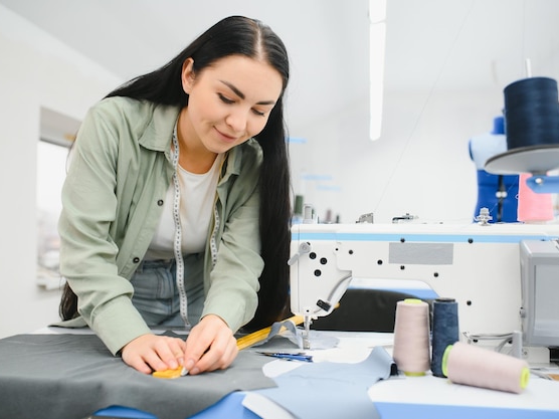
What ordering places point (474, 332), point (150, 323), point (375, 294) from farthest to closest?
point (375, 294), point (150, 323), point (474, 332)

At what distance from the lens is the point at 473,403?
28.1 inches

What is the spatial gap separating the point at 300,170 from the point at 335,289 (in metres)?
5.55

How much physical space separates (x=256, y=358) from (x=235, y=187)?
1.58 feet

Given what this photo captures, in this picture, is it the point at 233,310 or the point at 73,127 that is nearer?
the point at 233,310

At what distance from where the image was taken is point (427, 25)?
13.9 feet

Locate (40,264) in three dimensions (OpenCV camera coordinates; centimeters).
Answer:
(-194, 45, 389)

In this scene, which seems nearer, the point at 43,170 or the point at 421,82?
the point at 43,170

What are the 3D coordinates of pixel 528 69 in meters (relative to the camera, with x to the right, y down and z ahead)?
(0.57, -0.32, 1.08)

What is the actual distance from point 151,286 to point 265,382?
0.63 meters

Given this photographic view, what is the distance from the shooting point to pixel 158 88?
48.1 inches

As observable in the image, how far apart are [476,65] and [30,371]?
520 cm

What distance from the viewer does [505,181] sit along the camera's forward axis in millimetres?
2219

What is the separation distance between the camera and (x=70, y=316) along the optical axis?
133cm

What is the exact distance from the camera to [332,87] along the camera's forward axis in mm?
6021

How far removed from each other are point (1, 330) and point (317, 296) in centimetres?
260

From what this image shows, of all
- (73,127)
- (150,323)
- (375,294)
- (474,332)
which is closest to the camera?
(474,332)

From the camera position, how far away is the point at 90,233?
40.4 inches

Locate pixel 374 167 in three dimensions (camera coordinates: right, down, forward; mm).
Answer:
(1363, -605, 6810)

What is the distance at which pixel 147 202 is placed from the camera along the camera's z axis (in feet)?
3.88

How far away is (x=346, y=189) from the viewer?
712 cm

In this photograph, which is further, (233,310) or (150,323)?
(150,323)

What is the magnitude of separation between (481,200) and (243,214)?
64.6 inches
